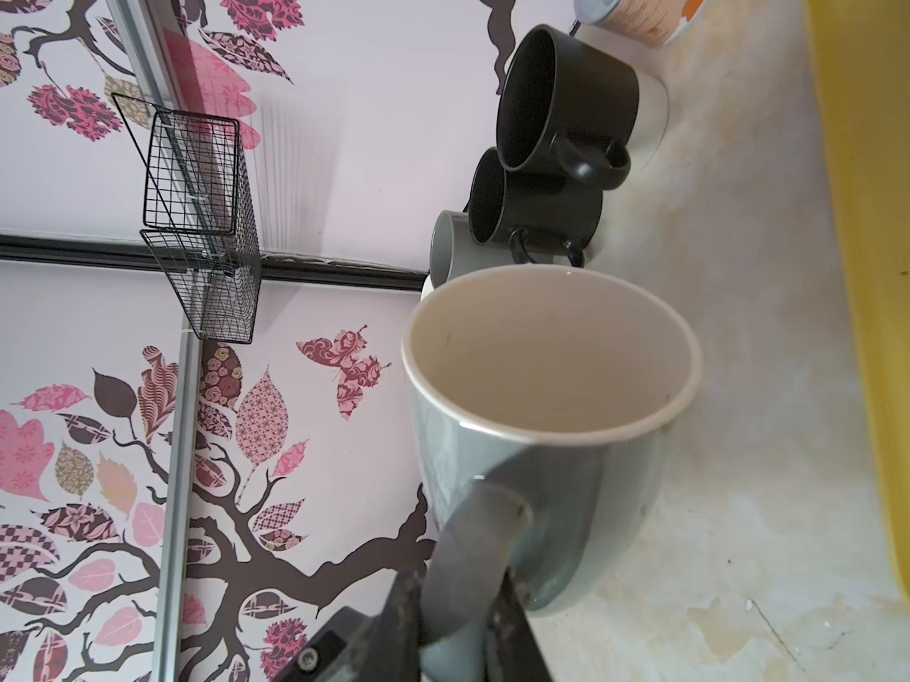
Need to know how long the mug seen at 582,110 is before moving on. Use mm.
125 mm end to end.

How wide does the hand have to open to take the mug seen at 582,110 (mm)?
Close to 83 mm.

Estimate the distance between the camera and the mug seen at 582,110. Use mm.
275 mm, roughly.

